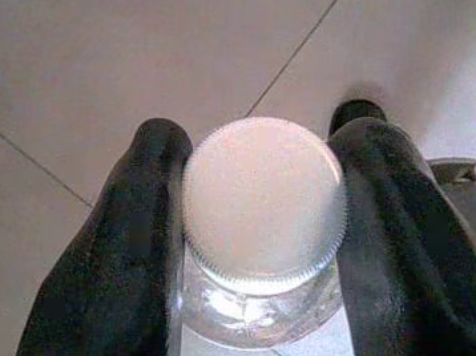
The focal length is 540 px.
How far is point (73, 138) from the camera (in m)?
0.700
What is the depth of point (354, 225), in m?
0.085
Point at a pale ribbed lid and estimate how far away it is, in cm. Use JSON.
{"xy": [265, 203], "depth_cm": 8.4}
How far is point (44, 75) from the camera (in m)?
0.695
